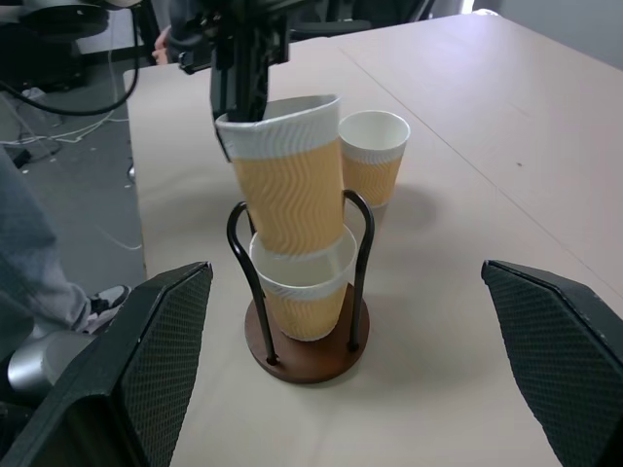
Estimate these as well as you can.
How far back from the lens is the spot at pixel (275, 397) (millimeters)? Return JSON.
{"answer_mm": 284}

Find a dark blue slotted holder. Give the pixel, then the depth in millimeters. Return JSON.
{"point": null, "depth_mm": null}

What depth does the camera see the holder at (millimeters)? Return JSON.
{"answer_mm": 291}

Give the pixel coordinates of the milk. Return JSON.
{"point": null}

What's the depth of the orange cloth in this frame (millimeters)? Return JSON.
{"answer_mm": null}

